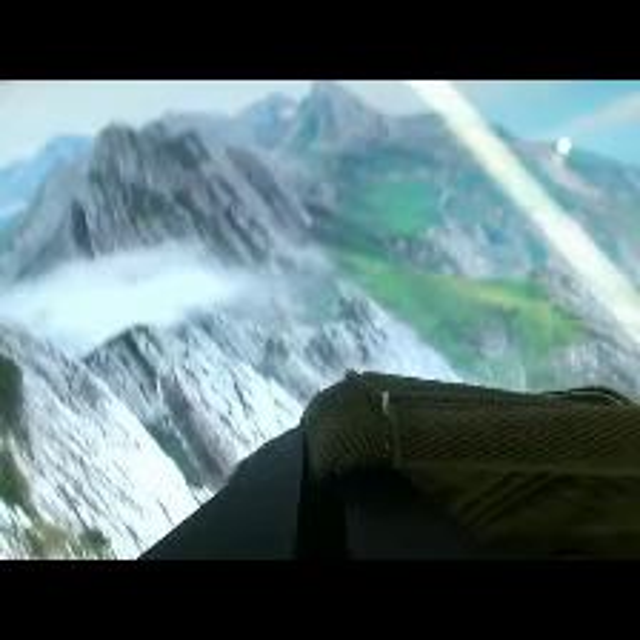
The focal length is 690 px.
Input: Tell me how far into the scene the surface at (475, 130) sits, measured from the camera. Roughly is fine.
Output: approx. 84 centimetres
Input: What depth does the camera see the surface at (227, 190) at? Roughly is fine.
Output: approx. 79 centimetres
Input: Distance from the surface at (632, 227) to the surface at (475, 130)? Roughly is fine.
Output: approx. 22 centimetres
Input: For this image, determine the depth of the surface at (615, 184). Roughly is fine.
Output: approx. 80 centimetres
